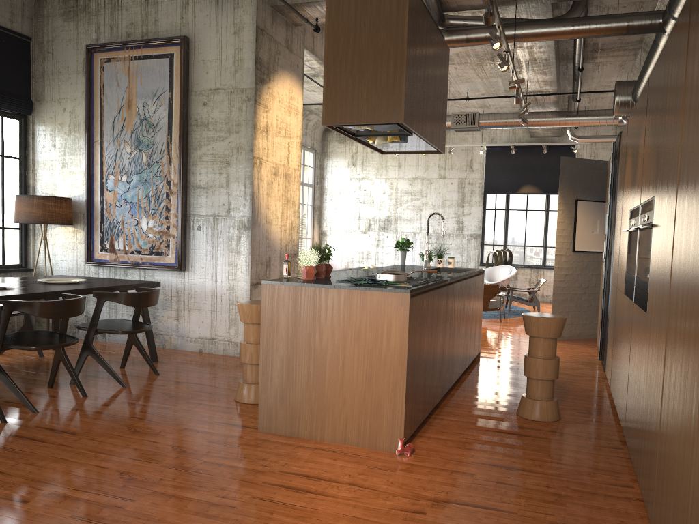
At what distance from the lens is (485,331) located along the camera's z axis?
11168 mm

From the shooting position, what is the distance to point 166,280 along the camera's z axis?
840 cm

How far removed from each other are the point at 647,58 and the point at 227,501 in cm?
841

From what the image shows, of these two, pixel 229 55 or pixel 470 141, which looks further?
pixel 470 141

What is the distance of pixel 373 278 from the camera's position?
5.53m

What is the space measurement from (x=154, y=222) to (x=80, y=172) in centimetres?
151

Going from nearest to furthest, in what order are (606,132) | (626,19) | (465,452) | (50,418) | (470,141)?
1. (465,452)
2. (50,418)
3. (626,19)
4. (606,132)
5. (470,141)

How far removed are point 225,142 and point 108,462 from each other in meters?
4.83

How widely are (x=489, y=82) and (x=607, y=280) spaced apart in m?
7.34

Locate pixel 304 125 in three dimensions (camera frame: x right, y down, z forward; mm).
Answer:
(-1353, -4660, 18030)

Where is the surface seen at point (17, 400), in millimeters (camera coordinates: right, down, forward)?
(-3113, 1119, 5672)

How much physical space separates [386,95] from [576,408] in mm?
3679

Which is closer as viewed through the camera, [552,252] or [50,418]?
[50,418]

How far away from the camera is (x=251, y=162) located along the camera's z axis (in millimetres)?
7850

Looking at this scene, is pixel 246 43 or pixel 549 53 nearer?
pixel 246 43

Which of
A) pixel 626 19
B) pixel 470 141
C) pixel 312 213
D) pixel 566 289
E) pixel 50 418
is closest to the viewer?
pixel 50 418

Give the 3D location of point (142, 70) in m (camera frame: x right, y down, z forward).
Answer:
(-2.83, -2.88, 8.27)

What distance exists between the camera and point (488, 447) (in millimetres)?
4825

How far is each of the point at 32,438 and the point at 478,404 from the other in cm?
400

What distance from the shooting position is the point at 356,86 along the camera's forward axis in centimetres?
464

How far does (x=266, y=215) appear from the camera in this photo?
27.2 ft

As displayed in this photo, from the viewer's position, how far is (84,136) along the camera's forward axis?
344 inches

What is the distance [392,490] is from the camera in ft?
13.0
